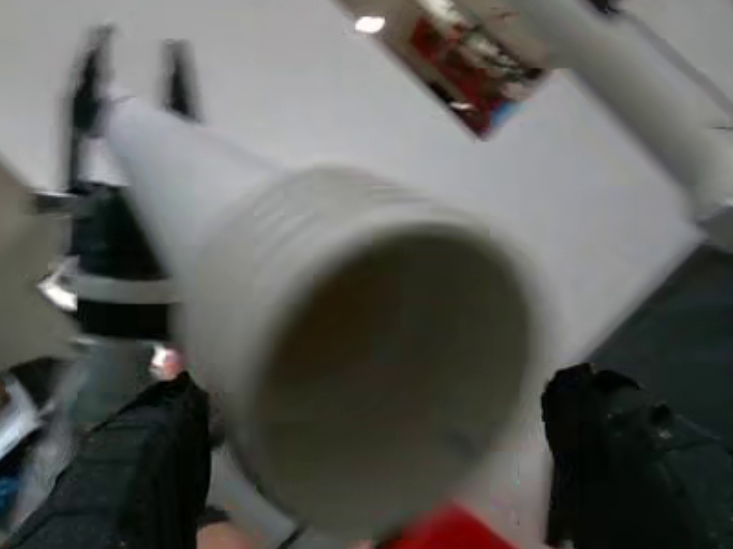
Between pixel (584, 444) and pixel (104, 524), what's closest to the camera? Answer in JSON.
Answer:
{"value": "pixel (104, 524)"}
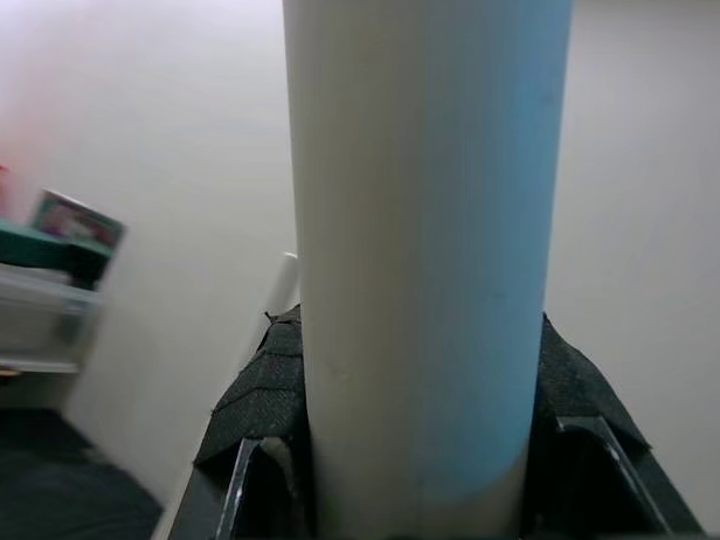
Between pixel (13, 351) and pixel (304, 167), what's closest to the camera? Answer in JSON.
Answer:
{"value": "pixel (304, 167)"}
